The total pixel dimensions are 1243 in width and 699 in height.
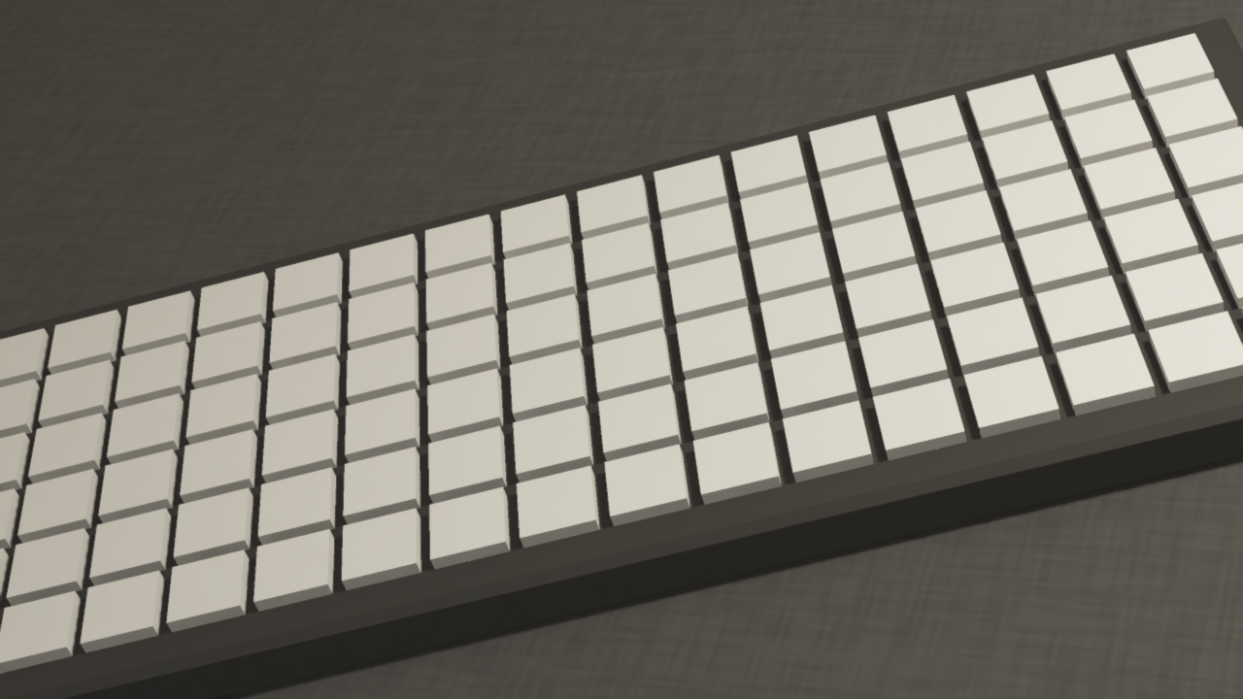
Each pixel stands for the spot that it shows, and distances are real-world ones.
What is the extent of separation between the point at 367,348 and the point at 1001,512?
0.15m

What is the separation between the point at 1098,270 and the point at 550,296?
0.12 metres

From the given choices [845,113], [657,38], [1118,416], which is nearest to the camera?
[1118,416]

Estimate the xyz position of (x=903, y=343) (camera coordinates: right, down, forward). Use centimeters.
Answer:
(5.9, -0.1, 47.5)

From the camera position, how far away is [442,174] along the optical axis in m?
0.59

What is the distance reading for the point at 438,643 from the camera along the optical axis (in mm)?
466

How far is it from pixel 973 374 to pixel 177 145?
0.27 metres

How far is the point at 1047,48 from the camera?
56.7 cm

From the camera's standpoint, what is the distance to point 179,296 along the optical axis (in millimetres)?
554

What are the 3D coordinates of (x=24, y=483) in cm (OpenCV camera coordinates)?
(-13.7, 3.1, 52.0)

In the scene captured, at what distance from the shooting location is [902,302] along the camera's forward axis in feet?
1.59

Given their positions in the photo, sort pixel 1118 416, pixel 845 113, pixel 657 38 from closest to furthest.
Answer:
pixel 1118 416
pixel 845 113
pixel 657 38

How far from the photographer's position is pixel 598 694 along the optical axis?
1.469 feet

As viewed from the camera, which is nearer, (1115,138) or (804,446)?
(804,446)

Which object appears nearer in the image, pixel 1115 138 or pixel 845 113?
pixel 1115 138

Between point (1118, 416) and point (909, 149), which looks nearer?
point (1118, 416)

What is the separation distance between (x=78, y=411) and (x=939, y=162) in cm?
20.8

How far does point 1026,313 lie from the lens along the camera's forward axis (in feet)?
1.55

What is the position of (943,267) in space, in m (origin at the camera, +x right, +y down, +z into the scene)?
(0.069, -0.018, 0.490)

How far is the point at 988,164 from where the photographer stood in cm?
51.6

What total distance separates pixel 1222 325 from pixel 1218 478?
0.03 m

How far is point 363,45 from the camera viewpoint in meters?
0.65

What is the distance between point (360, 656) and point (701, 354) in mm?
97
